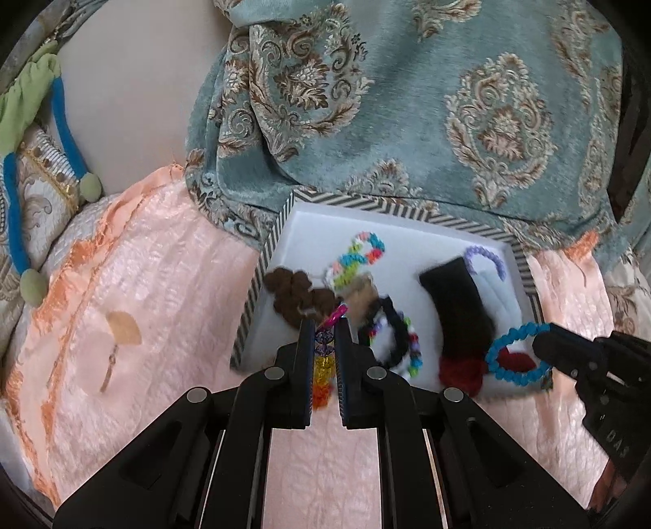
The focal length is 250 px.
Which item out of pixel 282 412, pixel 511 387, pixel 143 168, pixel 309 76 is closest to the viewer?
pixel 282 412

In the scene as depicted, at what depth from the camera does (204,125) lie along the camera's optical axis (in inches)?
10.91

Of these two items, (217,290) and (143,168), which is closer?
(217,290)

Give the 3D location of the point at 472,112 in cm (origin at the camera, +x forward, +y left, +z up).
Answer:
(25.5, -21.0, 21.6)

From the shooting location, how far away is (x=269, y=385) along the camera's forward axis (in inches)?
2.85

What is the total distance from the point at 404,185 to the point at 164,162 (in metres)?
0.442

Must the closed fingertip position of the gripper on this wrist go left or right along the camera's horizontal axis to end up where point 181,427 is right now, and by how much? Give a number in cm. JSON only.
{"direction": "left", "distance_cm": 4.1}

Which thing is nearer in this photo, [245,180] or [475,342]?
[475,342]

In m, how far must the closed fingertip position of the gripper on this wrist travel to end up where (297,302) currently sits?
0.104

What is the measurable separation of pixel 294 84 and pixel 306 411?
35.5cm

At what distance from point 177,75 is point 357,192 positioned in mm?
364

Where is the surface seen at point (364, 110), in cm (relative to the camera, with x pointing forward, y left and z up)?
(27.3, -5.4, 20.0)

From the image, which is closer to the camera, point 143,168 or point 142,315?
point 142,315

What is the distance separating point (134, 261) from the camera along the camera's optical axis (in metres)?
0.268

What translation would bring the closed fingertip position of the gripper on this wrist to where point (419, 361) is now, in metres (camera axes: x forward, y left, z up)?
(0.084, -0.092, -0.055)

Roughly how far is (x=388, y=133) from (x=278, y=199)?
175 millimetres

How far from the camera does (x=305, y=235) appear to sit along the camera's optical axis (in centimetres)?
30.7

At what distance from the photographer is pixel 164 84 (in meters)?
0.280

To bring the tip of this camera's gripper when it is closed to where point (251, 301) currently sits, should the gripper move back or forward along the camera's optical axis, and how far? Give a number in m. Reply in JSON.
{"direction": "forward", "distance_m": 0.092}

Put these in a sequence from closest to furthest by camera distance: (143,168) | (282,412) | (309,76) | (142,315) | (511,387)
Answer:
(282,412)
(511,387)
(142,315)
(309,76)
(143,168)

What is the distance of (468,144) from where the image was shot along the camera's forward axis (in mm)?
280

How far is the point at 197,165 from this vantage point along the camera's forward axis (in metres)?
0.300

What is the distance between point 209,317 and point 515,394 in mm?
333

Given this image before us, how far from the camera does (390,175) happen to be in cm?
32.2

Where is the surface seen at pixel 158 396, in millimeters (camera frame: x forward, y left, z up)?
(164, 144, -114)

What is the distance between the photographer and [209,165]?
0.306 m

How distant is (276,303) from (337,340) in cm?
14.7
